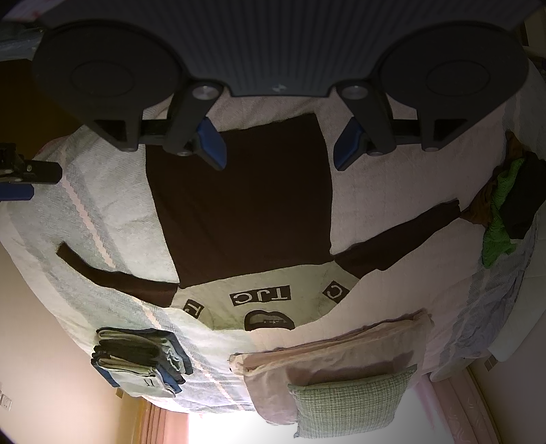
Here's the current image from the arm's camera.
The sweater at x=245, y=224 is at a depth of 54.9 centimeters.
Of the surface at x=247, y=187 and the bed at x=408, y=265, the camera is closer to the surface at x=247, y=187.
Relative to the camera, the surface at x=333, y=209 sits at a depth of 56.0 centimeters.
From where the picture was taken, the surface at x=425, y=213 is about 59.1 centimeters away.
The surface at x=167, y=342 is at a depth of 72.8 centimeters.
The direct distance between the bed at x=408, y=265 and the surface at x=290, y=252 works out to 37.5 centimeters.
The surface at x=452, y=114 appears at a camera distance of 6.0 centimeters.
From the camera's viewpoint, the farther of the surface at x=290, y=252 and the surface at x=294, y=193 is the surface at x=290, y=252.
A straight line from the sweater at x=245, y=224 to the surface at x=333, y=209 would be 19.9 centimeters long.
